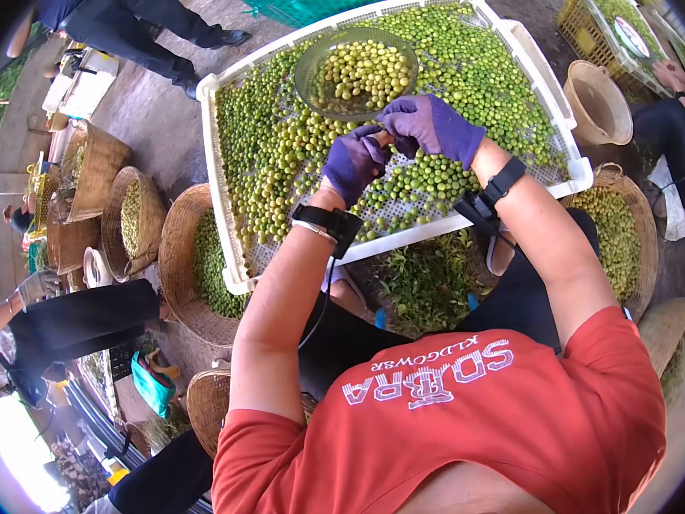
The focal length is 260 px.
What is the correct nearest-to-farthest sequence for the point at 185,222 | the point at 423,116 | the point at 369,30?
the point at 423,116 < the point at 369,30 < the point at 185,222

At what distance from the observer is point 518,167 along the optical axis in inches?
9.52

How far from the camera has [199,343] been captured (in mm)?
1039

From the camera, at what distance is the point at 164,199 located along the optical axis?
3.487 feet

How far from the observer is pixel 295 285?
0.307 metres

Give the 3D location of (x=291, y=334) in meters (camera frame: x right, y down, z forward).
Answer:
(-0.063, 0.095, 0.310)

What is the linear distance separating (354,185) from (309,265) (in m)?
0.119

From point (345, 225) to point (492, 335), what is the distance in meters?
0.233

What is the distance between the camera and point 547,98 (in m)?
0.345

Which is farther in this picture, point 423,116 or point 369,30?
point 369,30

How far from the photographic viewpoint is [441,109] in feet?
0.877

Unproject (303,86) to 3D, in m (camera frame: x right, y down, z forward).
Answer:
(-0.089, -0.377, 0.490)

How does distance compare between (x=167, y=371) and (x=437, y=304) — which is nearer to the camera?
(x=437, y=304)

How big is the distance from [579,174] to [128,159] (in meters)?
1.872

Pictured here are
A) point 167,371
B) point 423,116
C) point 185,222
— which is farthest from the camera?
point 167,371

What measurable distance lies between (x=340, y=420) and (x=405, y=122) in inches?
13.59

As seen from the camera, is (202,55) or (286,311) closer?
(286,311)

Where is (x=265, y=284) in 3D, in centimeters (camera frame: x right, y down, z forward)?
(-9.4, 3.3, 30.8)

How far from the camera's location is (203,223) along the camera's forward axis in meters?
0.901

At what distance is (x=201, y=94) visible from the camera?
53.8cm

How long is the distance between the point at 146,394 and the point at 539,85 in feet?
6.340

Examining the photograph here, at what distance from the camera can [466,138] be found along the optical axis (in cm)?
26.1

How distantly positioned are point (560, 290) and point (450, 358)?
0.521 ft
